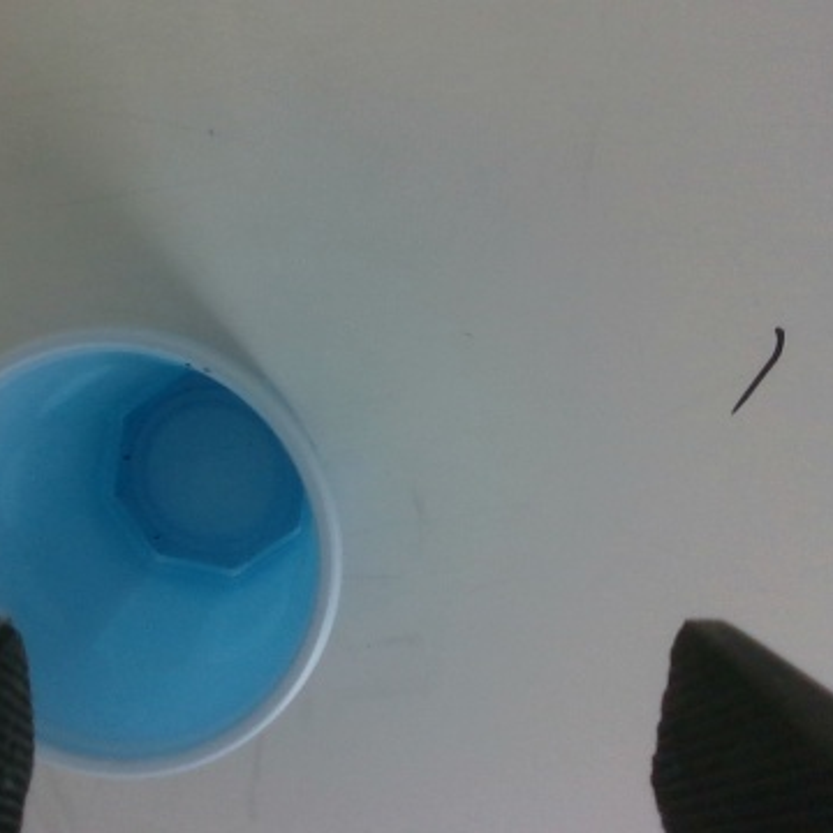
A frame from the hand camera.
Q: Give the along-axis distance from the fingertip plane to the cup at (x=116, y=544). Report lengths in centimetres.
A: 11 cm
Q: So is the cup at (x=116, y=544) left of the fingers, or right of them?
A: left
